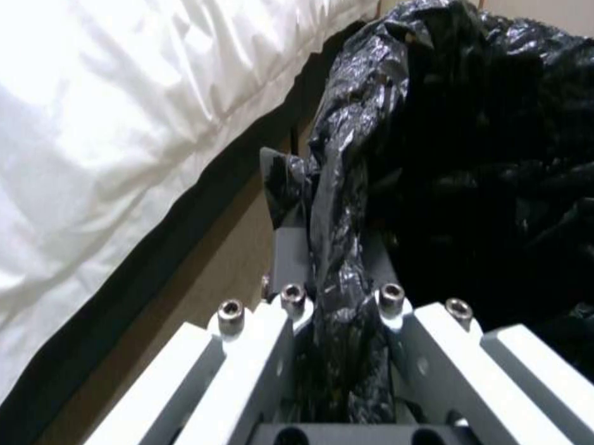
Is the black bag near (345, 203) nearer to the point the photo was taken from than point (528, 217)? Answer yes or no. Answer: Yes.
